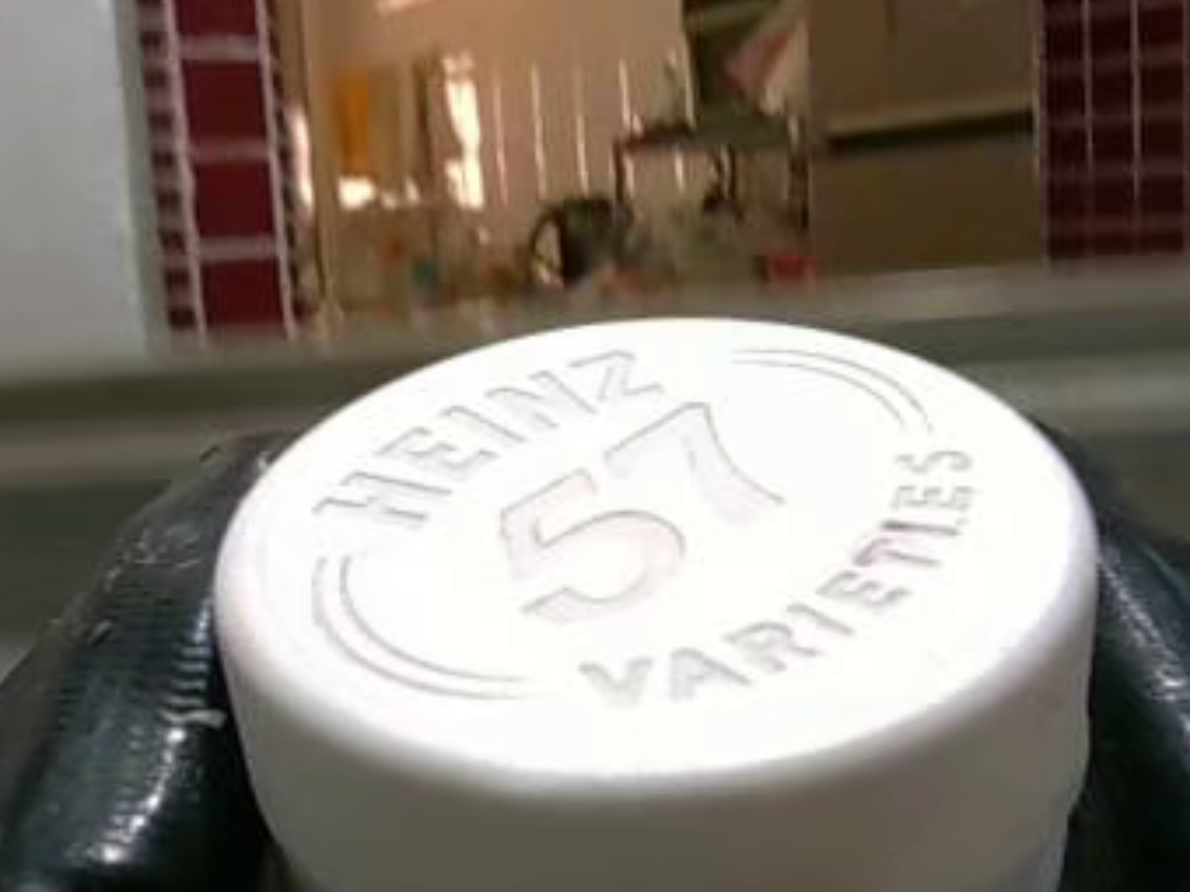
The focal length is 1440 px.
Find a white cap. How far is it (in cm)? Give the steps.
Pixel: (656, 648)
Edges: (243, 732), (1083, 732)
Size in the image = 1083 − 243 = 840 px
Real size ≈ 3.6 cm
Distance = focal length × real size ÷ size in the image = 1440 × 3.6 ÷ 840 = 6.2 cm
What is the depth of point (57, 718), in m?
0.064
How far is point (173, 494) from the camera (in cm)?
7.9
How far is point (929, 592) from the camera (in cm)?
6.1
